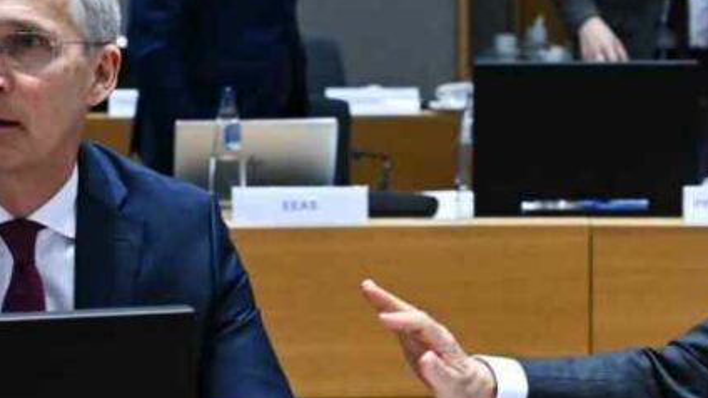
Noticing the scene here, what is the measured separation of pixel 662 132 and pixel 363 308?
66 centimetres

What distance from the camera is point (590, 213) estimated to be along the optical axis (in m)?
4.47

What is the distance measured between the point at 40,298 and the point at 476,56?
6.23 meters

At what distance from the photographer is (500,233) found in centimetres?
430

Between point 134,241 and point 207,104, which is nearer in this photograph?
point 134,241

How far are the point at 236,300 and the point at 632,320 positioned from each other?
183 cm

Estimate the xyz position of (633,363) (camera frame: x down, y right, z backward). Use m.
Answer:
(0.20, 0.33, -2.71)

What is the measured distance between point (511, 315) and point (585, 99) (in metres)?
0.43

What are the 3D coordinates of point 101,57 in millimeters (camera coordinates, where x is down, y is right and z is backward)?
(-160, -286, -2625)

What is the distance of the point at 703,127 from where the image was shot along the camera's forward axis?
5362 mm

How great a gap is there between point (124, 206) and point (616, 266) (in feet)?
6.19

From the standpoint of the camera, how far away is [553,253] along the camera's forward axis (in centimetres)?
431

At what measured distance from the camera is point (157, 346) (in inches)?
69.7

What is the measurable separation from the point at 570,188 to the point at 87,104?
1.93m

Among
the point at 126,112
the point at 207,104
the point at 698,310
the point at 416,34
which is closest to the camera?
the point at 698,310

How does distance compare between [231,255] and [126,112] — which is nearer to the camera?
[231,255]

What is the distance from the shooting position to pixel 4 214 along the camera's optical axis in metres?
2.56

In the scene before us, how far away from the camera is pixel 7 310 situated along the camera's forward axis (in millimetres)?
2555

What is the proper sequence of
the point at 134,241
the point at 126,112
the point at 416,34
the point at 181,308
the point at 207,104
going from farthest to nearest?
the point at 416,34
the point at 126,112
the point at 207,104
the point at 134,241
the point at 181,308

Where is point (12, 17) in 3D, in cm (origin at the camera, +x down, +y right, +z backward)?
(-20, -37, -253)

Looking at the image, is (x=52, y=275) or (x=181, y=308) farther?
(x=52, y=275)

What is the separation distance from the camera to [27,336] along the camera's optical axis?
1.74m

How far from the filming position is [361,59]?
28.0 ft
